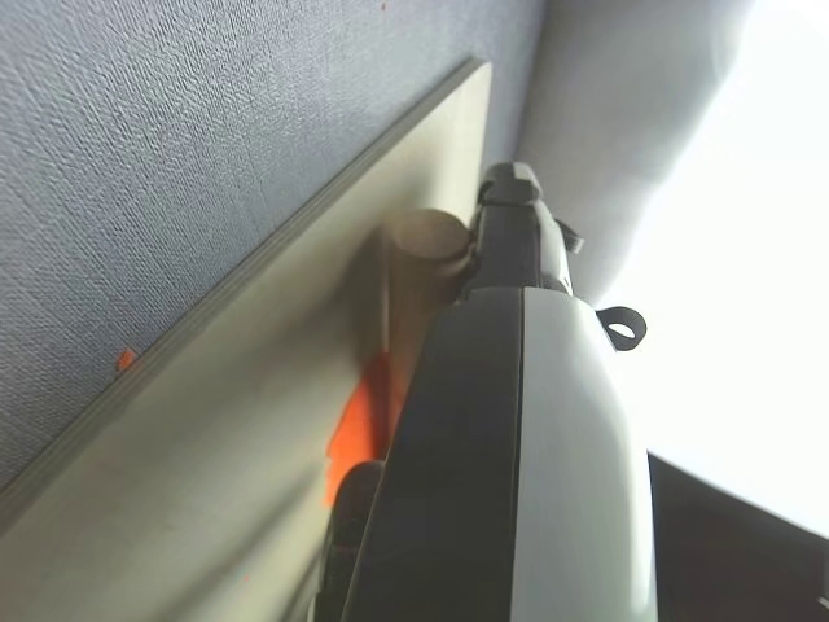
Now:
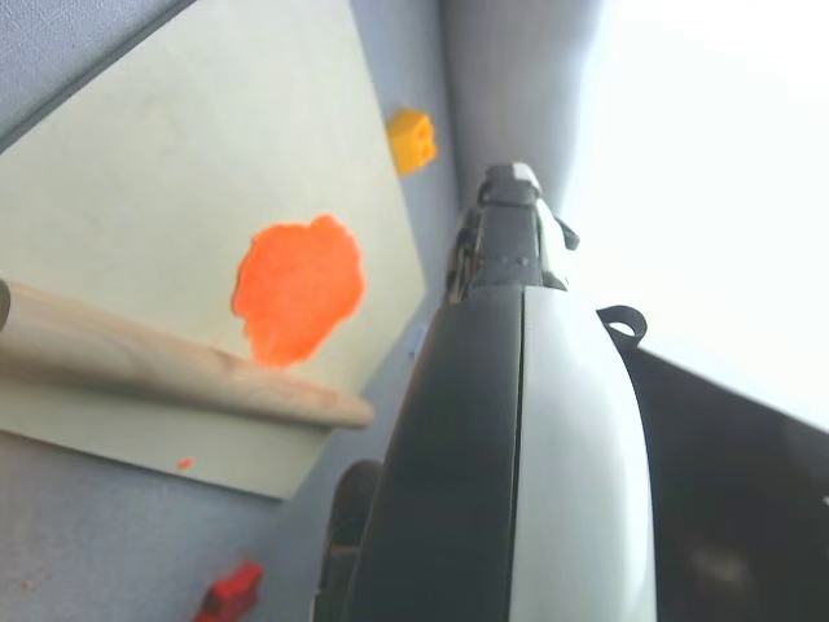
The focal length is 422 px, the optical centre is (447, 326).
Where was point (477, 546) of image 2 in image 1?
on the gripper
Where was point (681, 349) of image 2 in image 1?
[677, 448]
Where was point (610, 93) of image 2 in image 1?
[667, 230]
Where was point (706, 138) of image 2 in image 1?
[746, 277]
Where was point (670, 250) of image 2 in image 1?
[687, 363]
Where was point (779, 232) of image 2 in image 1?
[793, 359]
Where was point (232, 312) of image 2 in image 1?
[326, 455]
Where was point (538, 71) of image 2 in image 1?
[605, 203]
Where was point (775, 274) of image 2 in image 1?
[782, 392]
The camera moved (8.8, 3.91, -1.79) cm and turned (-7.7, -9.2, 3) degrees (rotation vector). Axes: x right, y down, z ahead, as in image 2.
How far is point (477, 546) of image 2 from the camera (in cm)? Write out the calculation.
Match in image 1: it moves with the camera, so can't triangulate
Estimated depth ≈ 5.1 cm
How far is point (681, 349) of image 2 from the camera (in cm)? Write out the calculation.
Match in image 1: (677, 448)
Lens distortion: small
With the camera's turn undone = (677, 448) rotated by (7.7, 9.2, -3) degrees = (771, 383)
Parallax in x = 771 - 681 = 90 px
Pixels from centre = 771 - 447 = 324 px
Depth = (focal length · move right - pixels from centre · move ahead) / parallax = (422 · 8.8 - 324 · (-1.79)) / 90 = (3713.6 - (-579.96)) / 90 = 4293.56 / 90 = 47.7 cm
